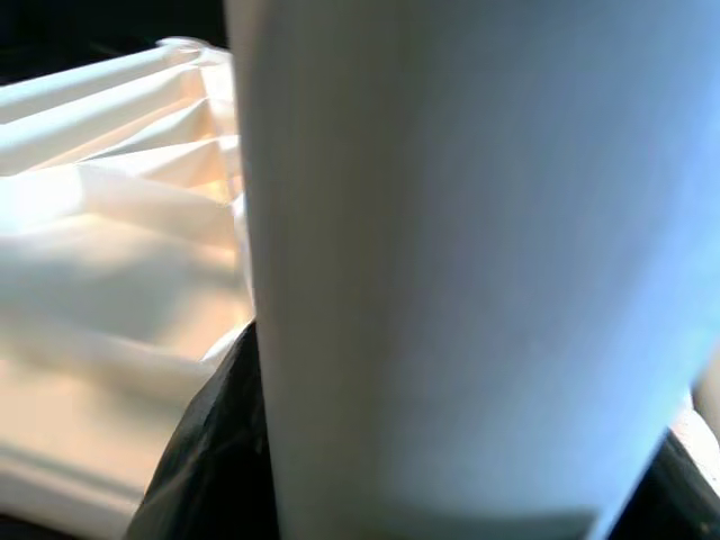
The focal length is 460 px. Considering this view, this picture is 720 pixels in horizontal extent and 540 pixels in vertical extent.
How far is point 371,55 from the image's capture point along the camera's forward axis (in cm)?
4.4

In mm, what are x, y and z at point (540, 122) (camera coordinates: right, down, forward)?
(17, -14, 43)

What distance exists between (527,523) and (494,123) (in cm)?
4.7

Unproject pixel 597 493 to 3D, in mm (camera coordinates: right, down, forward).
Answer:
(29, 28, 56)

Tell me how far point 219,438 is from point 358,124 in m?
0.04

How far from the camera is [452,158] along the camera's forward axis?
0.147 feet

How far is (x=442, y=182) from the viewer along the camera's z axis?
0.150ft

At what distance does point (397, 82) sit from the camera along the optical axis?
44mm

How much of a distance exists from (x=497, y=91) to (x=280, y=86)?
22 mm

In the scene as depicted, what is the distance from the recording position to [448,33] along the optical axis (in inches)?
1.62

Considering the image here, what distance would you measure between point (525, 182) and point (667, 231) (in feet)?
0.06

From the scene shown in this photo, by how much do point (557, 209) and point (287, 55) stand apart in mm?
32

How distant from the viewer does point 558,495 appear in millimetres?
55

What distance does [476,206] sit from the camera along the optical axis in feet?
0.15

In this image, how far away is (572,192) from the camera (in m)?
0.05

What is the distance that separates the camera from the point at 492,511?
0.06 metres

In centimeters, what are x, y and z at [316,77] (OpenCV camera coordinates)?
(-0.4, -1.9, 4.6)

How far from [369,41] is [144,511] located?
0.06m
